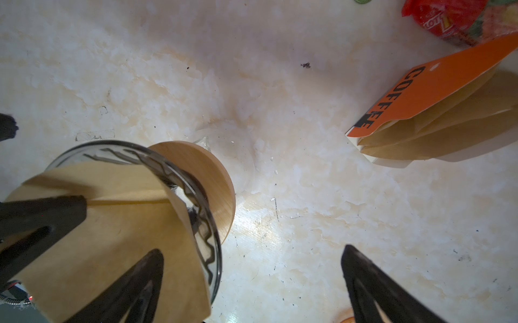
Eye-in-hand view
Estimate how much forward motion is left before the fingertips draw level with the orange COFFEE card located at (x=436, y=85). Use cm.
About 11 centimetres along the axis.
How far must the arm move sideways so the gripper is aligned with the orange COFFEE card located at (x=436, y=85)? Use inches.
About 7 inches right.
